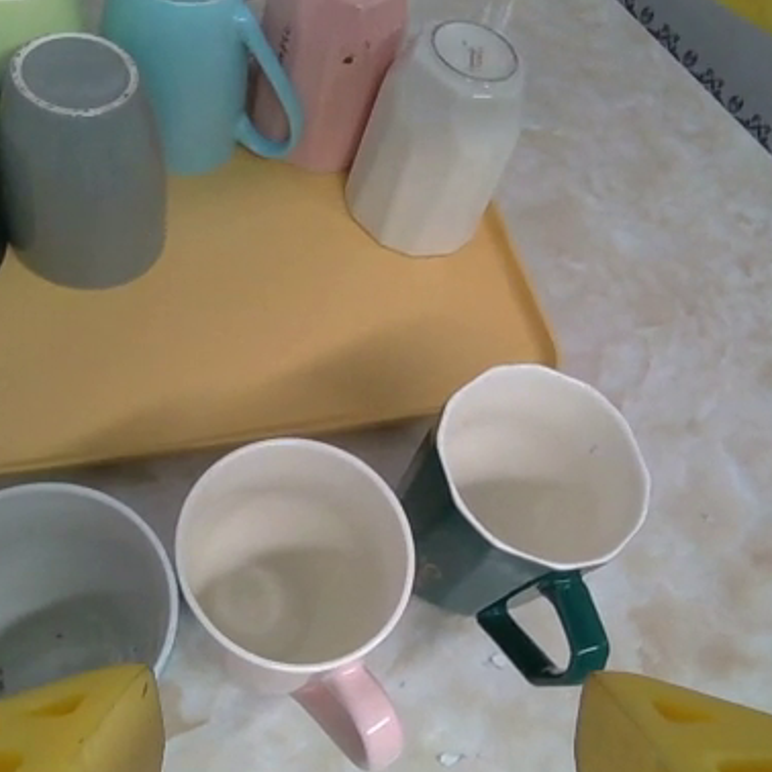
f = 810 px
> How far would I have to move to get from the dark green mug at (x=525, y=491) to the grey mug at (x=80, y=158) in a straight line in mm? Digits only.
242
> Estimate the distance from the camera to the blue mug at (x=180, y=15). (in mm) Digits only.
379
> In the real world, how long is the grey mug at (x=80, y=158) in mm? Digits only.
117
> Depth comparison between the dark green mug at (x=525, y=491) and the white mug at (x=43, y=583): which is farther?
dark green mug
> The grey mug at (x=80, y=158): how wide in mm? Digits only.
72
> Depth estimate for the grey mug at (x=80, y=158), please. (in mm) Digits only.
345
